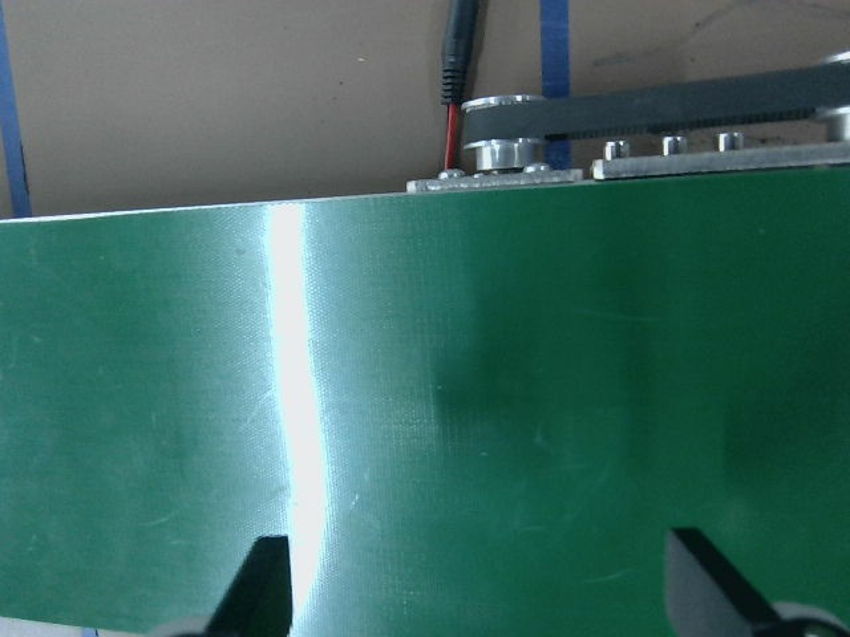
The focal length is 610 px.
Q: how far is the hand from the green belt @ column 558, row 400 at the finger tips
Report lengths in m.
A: Around 0.047 metres.
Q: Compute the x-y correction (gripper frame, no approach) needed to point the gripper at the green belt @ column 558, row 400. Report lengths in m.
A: Right 0.026 metres / up 0.033 metres.
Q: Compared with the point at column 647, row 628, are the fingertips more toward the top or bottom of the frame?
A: Top.
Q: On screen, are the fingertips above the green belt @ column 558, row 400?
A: No.
